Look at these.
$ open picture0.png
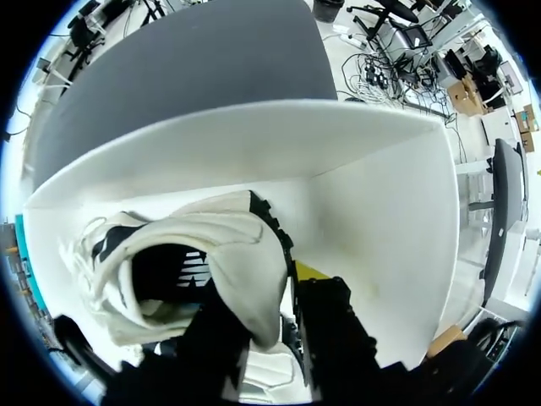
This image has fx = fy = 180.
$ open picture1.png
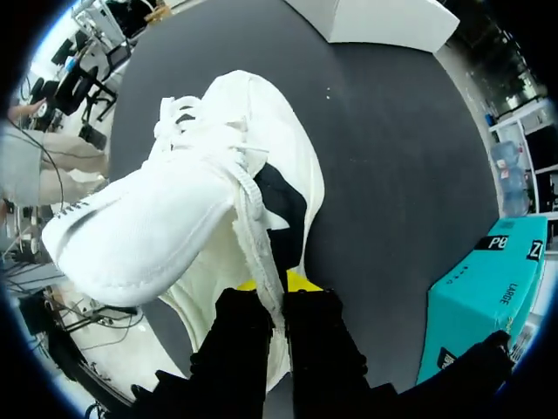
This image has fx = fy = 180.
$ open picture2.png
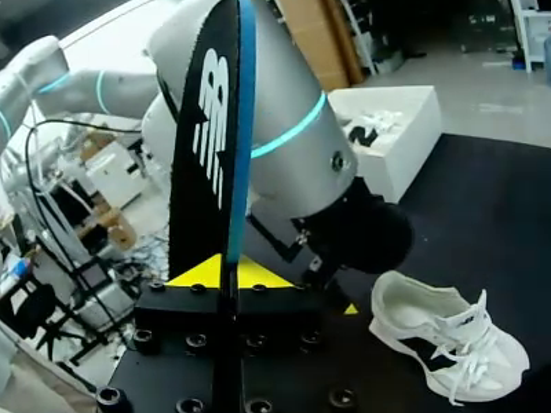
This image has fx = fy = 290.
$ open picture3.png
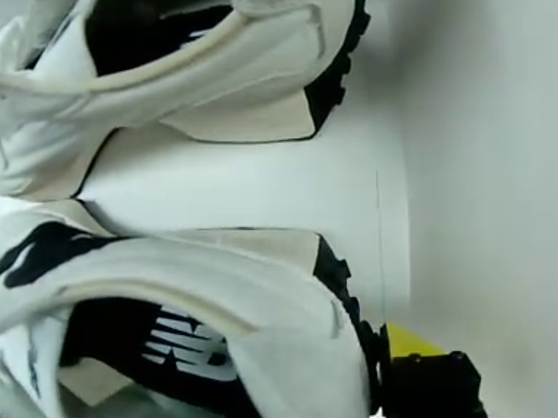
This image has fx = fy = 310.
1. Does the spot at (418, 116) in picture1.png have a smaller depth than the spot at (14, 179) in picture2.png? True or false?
True
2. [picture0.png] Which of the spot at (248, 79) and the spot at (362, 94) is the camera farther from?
The spot at (362, 94)
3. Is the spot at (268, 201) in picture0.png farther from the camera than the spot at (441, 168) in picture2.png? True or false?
False
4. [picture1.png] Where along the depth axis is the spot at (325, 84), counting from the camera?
19.8 cm
